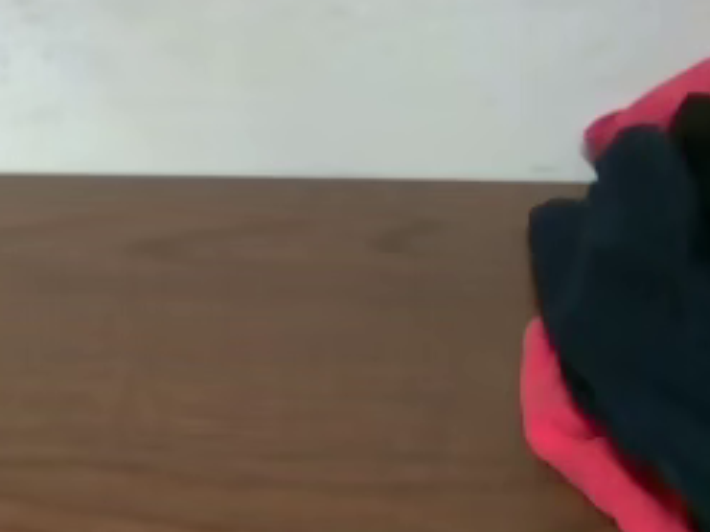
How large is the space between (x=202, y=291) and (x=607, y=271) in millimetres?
203

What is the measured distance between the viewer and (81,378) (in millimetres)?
417

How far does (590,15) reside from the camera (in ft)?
1.878

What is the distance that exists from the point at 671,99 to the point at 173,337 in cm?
32.6

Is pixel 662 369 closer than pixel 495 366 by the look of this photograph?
Yes

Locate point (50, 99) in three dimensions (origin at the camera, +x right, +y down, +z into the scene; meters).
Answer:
(-0.201, -0.109, 0.601)

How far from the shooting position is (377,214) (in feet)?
1.883

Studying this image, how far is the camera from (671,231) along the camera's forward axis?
432 millimetres

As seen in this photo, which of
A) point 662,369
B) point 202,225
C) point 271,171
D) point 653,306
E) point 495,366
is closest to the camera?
point 662,369

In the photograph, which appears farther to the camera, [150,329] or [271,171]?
[271,171]

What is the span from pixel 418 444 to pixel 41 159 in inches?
14.46

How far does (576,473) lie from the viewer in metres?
0.360

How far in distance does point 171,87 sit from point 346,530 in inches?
13.94

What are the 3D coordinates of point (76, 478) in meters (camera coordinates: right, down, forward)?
(-0.111, 0.084, 0.357)

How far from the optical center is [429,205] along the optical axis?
0.587 metres

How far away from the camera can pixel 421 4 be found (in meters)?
0.571

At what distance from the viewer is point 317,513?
0.345 meters

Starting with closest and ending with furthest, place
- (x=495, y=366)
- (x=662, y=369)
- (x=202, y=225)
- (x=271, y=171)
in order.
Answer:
(x=662, y=369)
(x=495, y=366)
(x=202, y=225)
(x=271, y=171)

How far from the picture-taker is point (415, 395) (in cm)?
41.2

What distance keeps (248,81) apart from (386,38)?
9.0 cm

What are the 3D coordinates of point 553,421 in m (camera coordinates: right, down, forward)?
(0.078, 0.063, 0.381)

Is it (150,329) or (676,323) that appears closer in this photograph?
(676,323)

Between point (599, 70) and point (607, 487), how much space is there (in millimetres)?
318
